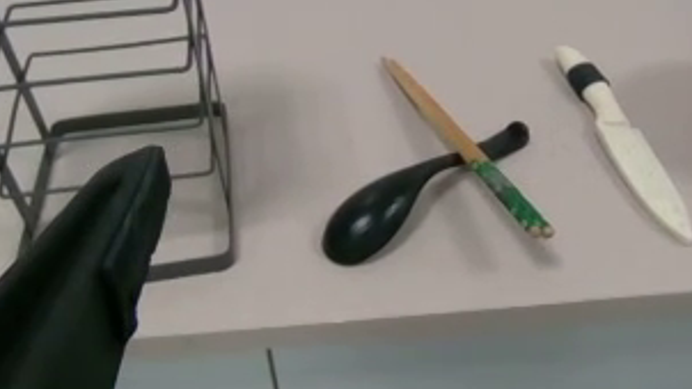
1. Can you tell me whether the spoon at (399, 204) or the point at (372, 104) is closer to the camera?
the spoon at (399, 204)
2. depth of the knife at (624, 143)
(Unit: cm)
46.8 cm
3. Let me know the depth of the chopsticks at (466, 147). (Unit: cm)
44.8 cm
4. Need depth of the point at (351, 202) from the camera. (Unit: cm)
41.8 cm
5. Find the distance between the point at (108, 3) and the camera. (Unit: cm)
66.8 cm
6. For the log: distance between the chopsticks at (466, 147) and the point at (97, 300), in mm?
365 mm
